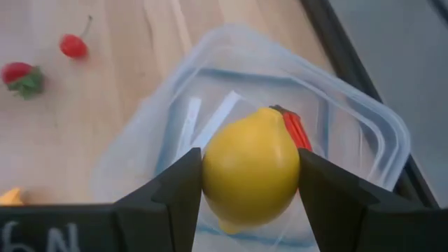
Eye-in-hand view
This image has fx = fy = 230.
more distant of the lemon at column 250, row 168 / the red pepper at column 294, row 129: red pepper
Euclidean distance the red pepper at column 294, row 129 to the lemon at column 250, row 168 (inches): 5
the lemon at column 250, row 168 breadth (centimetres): 4
